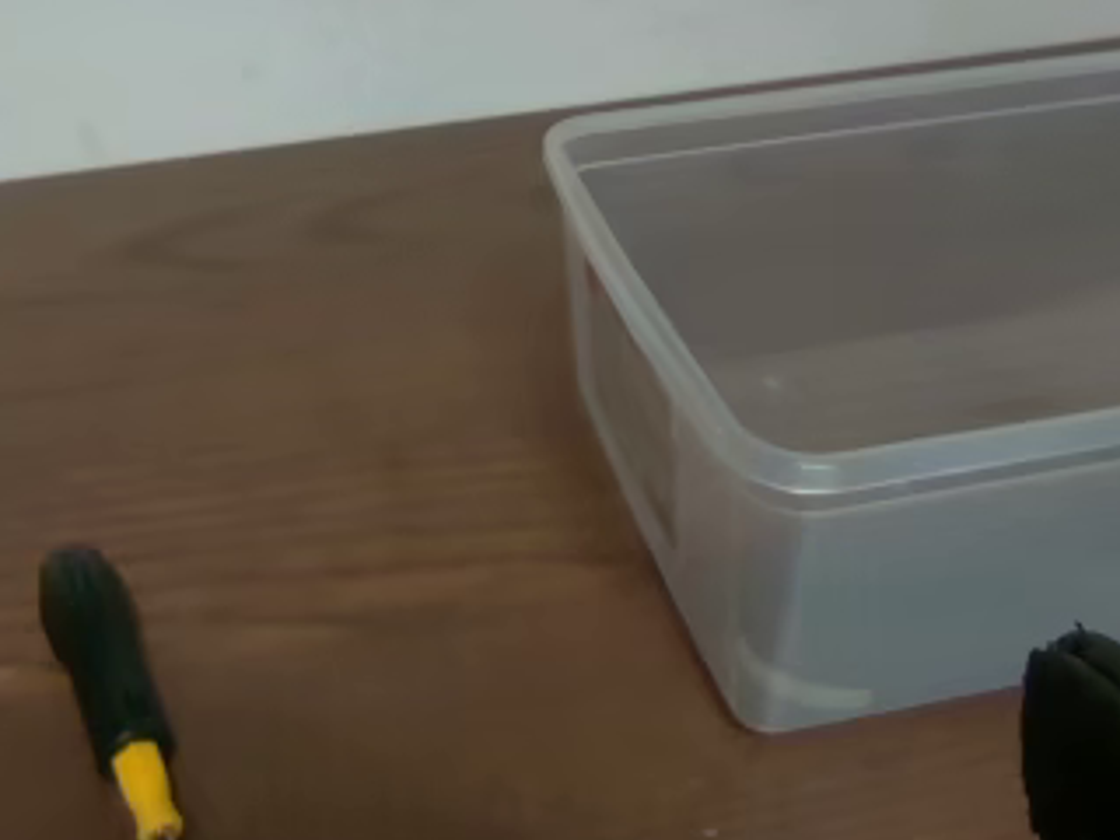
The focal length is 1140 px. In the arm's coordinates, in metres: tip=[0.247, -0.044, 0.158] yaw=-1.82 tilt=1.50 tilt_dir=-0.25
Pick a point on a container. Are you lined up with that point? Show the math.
Container: at (1083, 337)
Where the gripper would land if lowered vertically: below the picture
Offset right in the picture: about 0.220 m
Offset up in the picture: about 0.287 m
Picture right, in the arm's axes = (cos(yaw), sin(yaw)) = (cos(-1.82), sin(-1.82)) = (-0.247, -0.969)
Picture up, in the arm's axes = (-sin(yaw), cos(yaw)) = (0.969, -0.247)
Move = offset right * picture right + offset up * picture up = 0.220 * (-0.247, -0.969) + 0.287 * (0.969, -0.247) = (0.224, -0.284) m
New position = tip + move = (0.247, -0.044) + (0.224, -0.284) = (0.471, -0.328) m
Distance to move = sqrt(0.224^2 + (-0.284)^2) = 0.362 m
Lined up (within 0.02 m)? 0.362 >= 0.02, so no
